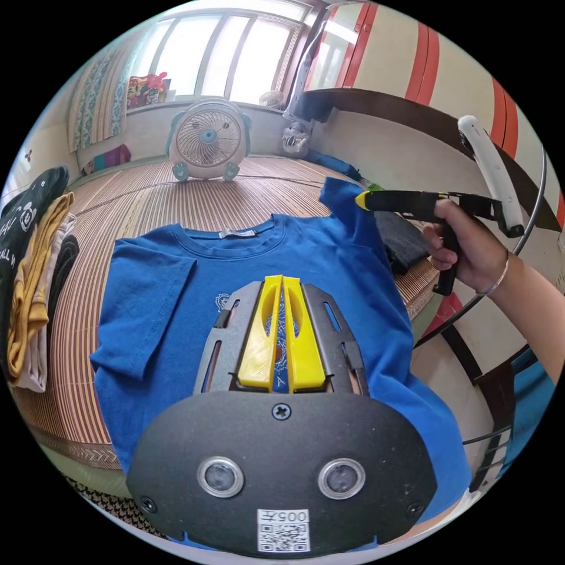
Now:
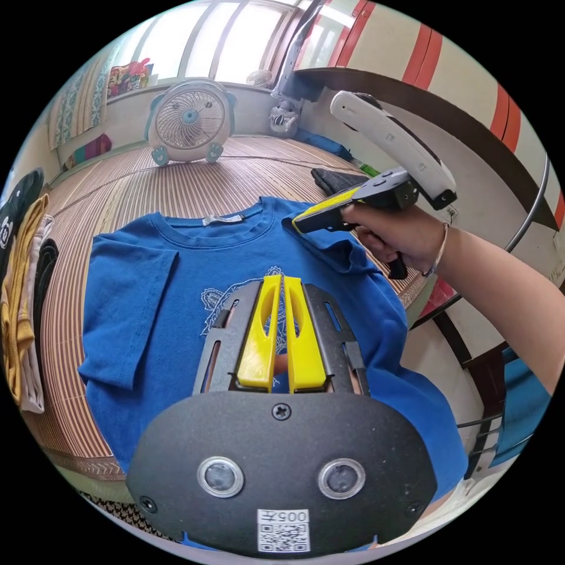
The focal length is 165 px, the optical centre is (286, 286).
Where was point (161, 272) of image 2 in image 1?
[179, 277]
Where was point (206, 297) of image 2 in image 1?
[220, 301]
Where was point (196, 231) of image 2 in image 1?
[213, 243]
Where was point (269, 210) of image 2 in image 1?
[281, 226]
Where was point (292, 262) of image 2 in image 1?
[299, 273]
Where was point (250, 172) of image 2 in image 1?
[264, 191]
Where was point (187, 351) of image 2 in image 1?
[199, 348]
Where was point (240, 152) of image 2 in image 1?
[255, 172]
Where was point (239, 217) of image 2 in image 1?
[253, 232]
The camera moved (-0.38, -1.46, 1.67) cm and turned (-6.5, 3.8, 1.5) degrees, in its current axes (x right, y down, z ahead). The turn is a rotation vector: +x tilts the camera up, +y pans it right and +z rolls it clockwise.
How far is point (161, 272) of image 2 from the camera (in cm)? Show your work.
Same point in image 1: (179, 277)
Lens distortion: too large to triangulate
Depth ≈ 18.6 cm
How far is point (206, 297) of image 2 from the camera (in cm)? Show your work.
Same point in image 1: (220, 301)
Lens distortion: too large to triangulate
Depth ≈ 19.1 cm
